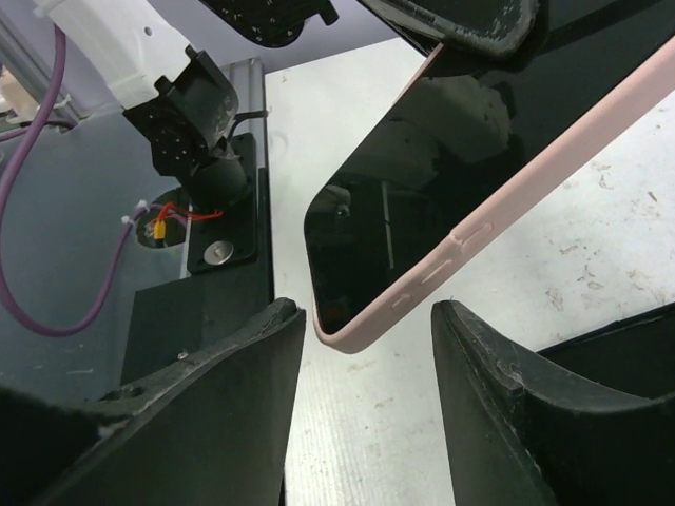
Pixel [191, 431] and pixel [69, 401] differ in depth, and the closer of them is pixel [191, 431].
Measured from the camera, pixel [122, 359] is 41.5cm away.
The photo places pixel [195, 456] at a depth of 6.3cm.
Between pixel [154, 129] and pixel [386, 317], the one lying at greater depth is pixel [154, 129].
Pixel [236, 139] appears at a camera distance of 56.9cm.
